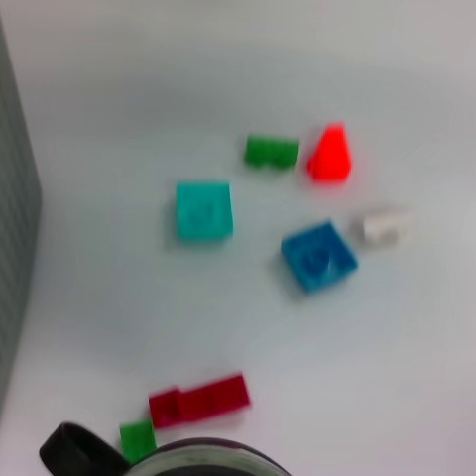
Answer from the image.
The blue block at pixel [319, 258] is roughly 33 mm across.
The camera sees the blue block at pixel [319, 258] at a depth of 334 mm.
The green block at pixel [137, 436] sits 286 mm from the camera.
